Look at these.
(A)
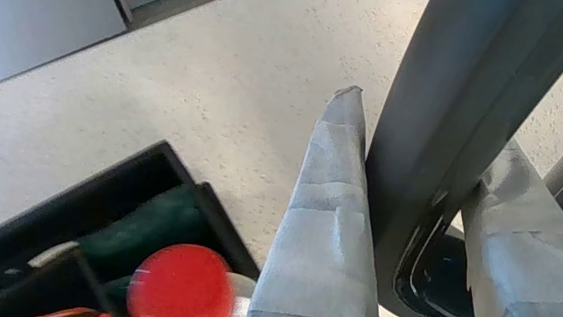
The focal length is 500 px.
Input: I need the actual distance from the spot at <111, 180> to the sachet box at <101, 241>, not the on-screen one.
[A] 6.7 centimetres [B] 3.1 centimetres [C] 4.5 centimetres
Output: [C] 4.5 centimetres
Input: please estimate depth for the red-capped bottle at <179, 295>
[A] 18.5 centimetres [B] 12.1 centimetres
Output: [A] 18.5 centimetres
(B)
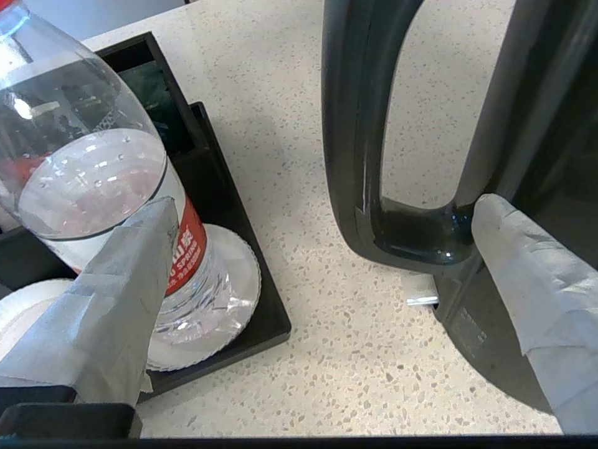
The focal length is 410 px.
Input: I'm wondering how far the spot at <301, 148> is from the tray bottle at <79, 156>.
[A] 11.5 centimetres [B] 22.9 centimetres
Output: [B] 22.9 centimetres
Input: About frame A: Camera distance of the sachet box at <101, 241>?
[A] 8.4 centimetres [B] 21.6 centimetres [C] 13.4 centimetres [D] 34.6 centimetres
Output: [D] 34.6 centimetres
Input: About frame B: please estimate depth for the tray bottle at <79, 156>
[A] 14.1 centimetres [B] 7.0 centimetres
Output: [A] 14.1 centimetres
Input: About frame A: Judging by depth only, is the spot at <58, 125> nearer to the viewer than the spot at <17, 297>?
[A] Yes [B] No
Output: [B] No
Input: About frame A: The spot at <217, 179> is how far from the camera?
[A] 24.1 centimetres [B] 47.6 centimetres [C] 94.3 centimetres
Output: [B] 47.6 centimetres
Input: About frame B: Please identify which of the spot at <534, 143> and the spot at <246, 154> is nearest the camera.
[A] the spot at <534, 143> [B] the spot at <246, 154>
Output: [A] the spot at <534, 143>
